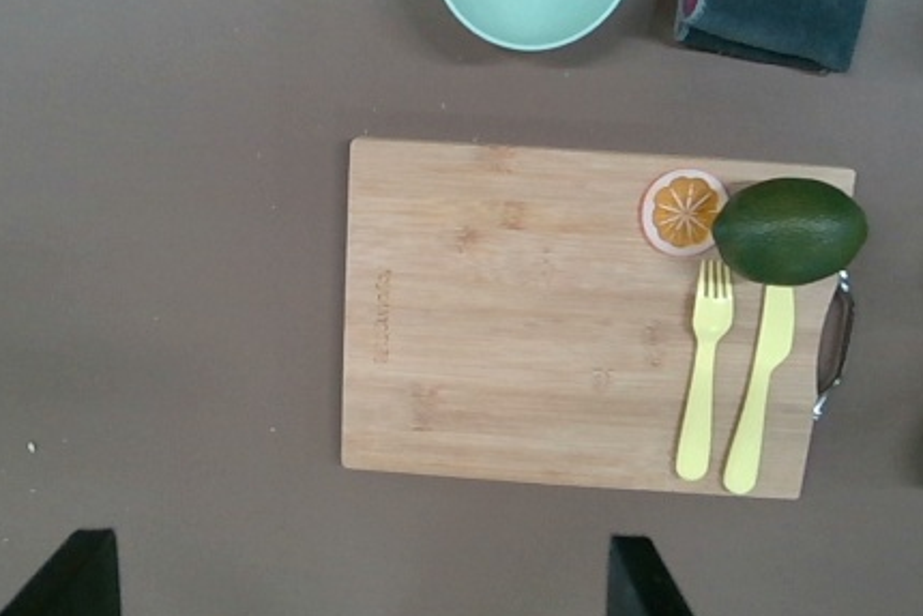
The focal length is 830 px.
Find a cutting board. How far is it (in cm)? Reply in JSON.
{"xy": [518, 325], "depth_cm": 57.0}
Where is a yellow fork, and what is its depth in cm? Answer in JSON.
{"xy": [713, 308], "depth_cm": 55.0}
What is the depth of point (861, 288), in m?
0.563
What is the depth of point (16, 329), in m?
0.610
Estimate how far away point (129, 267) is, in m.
0.592
